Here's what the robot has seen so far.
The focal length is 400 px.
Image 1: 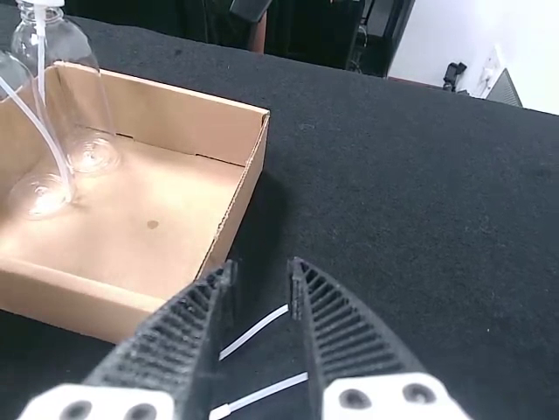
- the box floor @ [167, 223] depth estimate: 0.30 meters.
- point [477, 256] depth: 0.31 meters.
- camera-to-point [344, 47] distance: 1.64 meters.
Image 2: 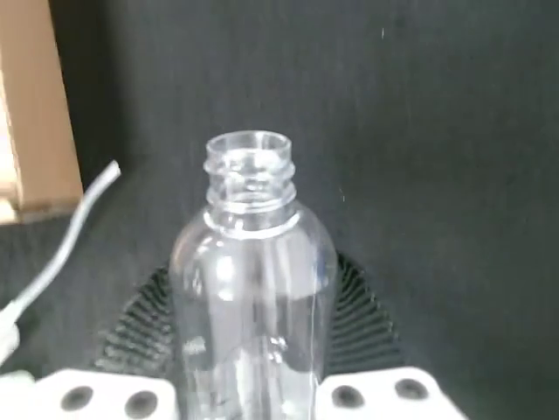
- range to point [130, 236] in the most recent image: 0.20 meters.
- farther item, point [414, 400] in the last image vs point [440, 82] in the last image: Point [440, 82] in the last image.
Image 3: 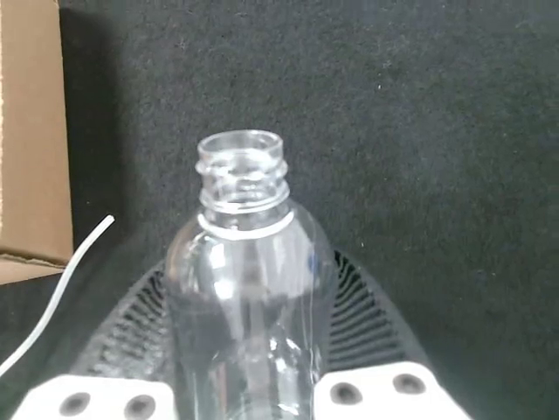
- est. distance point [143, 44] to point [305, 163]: 0.11 meters.
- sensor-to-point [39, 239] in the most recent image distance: 0.16 meters.
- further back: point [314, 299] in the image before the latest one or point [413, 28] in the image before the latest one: Point [413, 28] in the image before the latest one.
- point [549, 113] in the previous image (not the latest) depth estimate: 0.19 meters.
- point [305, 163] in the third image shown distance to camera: 0.18 meters.
